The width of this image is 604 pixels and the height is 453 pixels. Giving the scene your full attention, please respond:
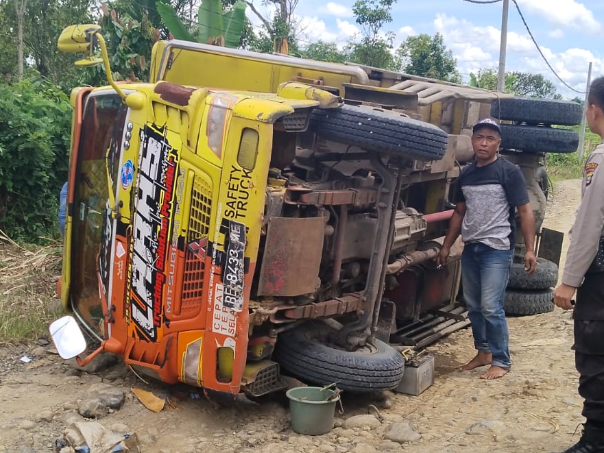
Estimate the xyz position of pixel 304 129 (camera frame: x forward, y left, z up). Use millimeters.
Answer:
(4211, -16, 545)

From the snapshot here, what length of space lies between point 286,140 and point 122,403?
1862 millimetres

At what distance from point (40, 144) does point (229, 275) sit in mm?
5579

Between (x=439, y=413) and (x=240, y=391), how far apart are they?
126 centimetres

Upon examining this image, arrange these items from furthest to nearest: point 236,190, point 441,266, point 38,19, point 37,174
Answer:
point 38,19 > point 37,174 > point 441,266 > point 236,190

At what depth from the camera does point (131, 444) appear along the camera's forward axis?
12.9 feet

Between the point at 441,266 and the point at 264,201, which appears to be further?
the point at 441,266

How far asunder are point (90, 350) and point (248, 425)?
1.50m

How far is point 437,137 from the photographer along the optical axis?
4344mm

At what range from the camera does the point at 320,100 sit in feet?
13.9

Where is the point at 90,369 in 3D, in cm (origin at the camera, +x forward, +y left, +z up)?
(507, 143, -97)

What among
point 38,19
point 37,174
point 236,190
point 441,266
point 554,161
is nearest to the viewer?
point 236,190

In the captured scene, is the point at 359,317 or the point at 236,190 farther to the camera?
the point at 359,317

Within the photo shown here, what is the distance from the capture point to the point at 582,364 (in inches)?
136

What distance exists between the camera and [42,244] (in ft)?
29.1

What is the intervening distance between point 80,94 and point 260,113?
2.00m

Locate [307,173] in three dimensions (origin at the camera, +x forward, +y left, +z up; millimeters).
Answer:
(4643, -34, 328)

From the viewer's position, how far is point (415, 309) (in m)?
5.95

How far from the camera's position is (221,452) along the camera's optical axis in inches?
160

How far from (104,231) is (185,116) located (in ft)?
3.78

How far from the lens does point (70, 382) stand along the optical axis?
4.92 metres

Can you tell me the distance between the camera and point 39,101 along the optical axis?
9309mm

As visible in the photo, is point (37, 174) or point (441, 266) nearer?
point (441, 266)
